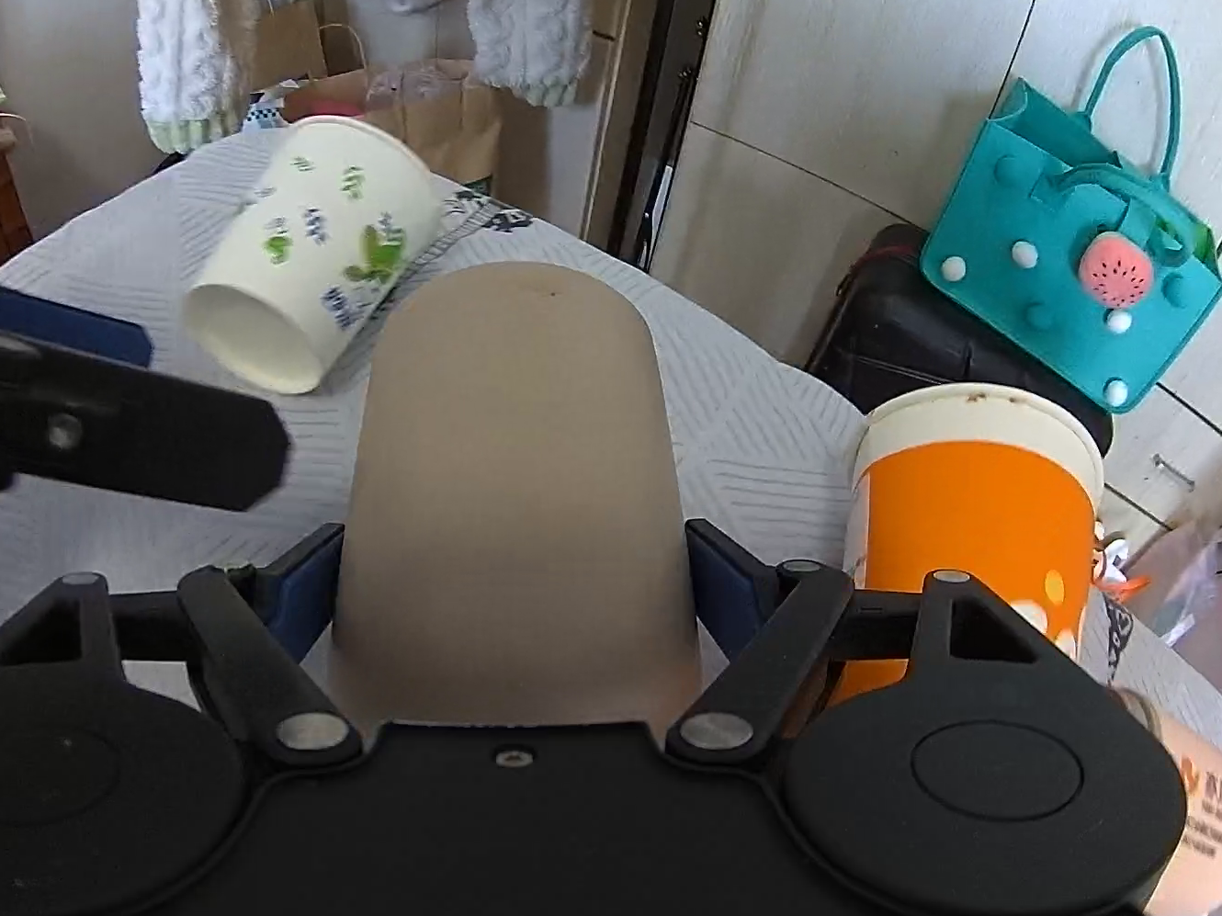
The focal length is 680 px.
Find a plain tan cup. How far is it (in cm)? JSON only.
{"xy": [513, 474], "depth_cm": 11.5}
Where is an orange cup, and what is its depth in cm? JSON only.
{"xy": [973, 528], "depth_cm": 13.4}
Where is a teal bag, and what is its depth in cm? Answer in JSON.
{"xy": [1072, 282], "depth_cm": 46.9}
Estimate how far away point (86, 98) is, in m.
1.062
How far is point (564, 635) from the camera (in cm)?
10.0
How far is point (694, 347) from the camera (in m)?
0.261
